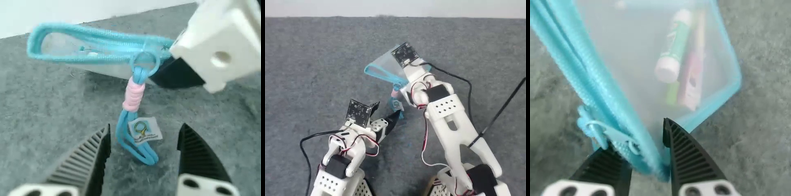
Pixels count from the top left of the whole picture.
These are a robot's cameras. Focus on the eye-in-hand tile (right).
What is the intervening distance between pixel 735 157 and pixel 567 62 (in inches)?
8.32

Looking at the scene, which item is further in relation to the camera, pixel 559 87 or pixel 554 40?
pixel 559 87

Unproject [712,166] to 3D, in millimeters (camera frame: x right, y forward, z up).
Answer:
(23, 88, -32)

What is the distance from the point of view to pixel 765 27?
0.868 ft

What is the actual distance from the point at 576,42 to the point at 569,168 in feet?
0.538

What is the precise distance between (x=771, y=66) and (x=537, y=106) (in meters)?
0.295

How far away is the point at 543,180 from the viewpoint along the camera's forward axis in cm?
19.2

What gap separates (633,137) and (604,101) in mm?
25

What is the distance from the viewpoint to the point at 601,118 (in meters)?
0.096

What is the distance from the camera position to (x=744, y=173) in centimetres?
22.4

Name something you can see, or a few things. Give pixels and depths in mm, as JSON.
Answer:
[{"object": "pouch", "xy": [651, 53], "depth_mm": 159}]

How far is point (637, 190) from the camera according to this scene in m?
0.204

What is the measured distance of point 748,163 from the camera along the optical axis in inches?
8.91

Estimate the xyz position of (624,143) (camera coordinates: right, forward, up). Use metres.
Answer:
(-0.022, 0.099, -0.024)

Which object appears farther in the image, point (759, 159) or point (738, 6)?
point (738, 6)

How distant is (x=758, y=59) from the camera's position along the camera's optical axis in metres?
0.252

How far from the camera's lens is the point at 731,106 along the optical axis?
0.770ft
